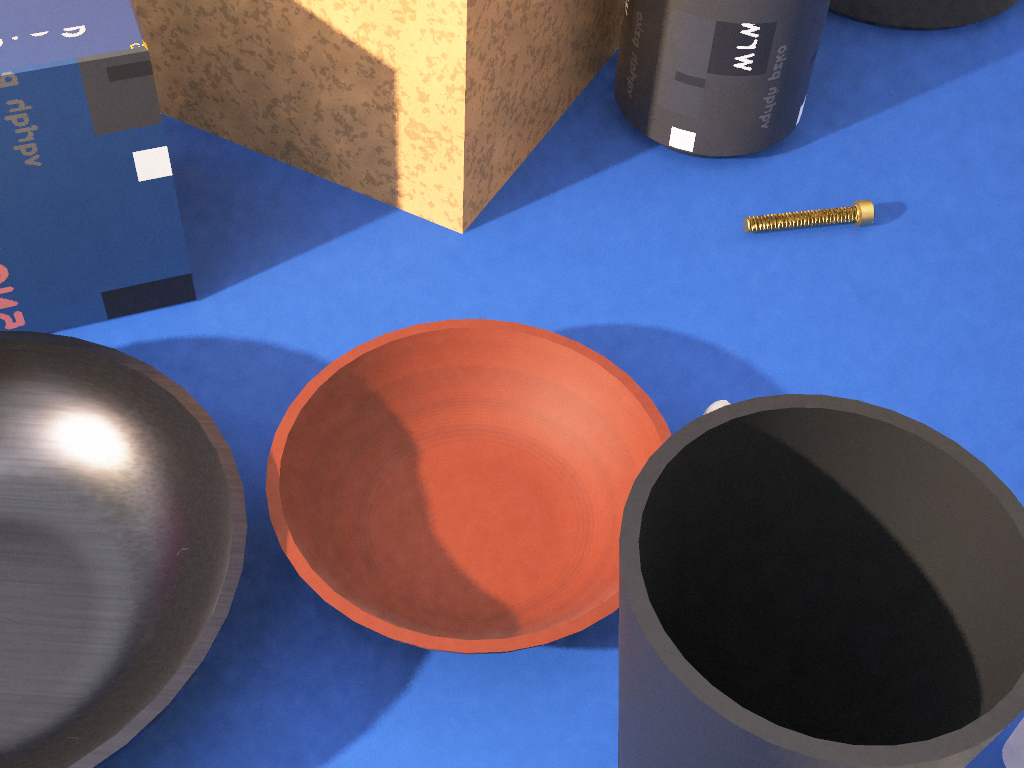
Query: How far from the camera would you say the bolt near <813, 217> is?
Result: 15.7 in.
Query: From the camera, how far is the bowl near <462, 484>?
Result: 13.0 in.
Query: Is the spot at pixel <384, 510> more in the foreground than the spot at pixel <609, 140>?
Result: Yep.
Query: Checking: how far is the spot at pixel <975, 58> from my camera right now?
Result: 18.3 in.
